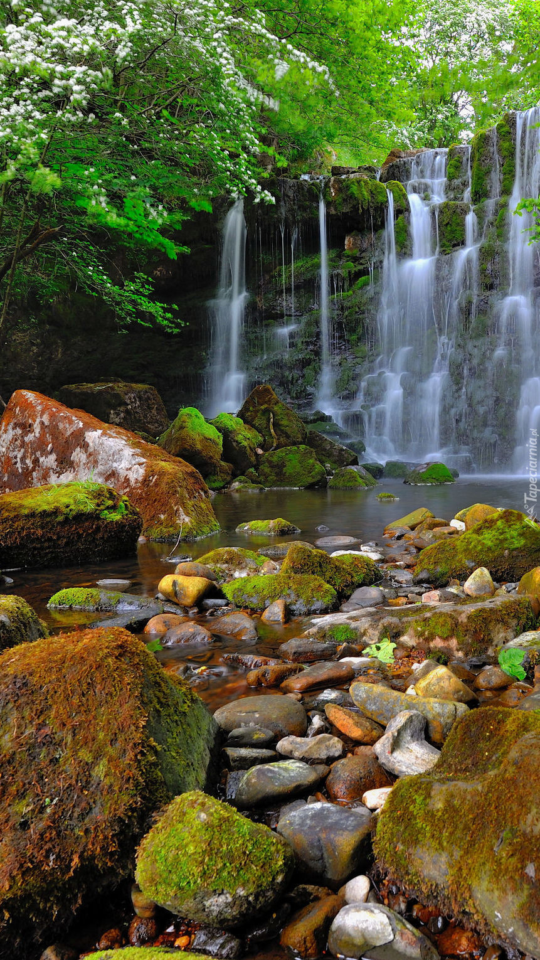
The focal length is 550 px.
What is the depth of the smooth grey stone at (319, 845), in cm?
177.3
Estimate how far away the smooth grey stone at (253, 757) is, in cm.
236.5
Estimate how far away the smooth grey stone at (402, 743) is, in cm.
228.6
